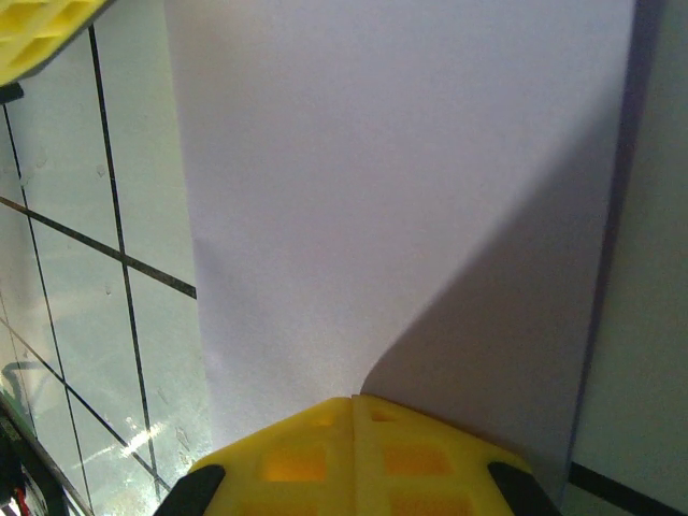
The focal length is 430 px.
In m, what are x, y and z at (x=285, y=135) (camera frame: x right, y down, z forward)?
(-0.012, -0.026, 0.087)

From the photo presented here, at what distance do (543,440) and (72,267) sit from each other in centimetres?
19.6

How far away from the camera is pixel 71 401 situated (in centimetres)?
24.4

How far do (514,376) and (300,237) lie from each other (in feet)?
0.16

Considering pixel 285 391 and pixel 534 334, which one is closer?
pixel 534 334

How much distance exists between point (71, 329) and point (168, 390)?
9.2 cm

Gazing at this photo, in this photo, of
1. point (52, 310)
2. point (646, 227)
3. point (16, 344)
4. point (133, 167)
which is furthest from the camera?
point (16, 344)

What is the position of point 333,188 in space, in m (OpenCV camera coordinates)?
(-0.002, -0.014, 0.083)

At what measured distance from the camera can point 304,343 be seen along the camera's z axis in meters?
0.10

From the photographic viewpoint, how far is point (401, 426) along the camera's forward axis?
7.5 centimetres

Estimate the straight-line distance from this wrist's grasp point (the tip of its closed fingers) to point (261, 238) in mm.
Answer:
46

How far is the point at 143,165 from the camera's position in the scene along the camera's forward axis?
12.6 cm

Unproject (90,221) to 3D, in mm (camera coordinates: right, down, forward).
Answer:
(-97, -16, 162)

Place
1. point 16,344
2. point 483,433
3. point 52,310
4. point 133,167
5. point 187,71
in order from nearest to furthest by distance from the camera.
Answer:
point 483,433 < point 187,71 < point 133,167 < point 52,310 < point 16,344

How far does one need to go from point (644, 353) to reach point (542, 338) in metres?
0.01

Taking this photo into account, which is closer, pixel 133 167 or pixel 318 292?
pixel 318 292

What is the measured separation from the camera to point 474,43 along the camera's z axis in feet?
0.20

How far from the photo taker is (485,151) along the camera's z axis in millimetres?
63

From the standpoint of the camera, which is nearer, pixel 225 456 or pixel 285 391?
pixel 225 456

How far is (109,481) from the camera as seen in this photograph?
23.4 cm

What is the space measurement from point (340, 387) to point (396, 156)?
5.3 centimetres

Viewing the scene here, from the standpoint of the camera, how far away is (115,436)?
0.21 m

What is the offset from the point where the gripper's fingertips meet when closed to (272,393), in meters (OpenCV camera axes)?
(-0.021, 0.001, 0.020)

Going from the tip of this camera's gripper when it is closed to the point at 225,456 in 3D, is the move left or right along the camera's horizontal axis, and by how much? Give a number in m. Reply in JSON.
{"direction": "left", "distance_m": 0.021}

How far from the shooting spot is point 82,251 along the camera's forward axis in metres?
0.17

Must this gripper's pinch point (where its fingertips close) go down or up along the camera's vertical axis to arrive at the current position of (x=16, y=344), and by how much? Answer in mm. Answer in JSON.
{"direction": "down", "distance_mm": 24}

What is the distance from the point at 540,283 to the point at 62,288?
0.713 ft
